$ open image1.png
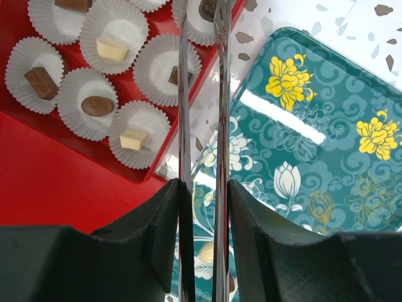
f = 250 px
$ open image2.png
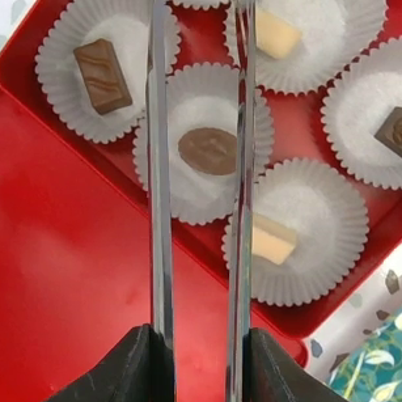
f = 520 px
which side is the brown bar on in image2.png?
Left
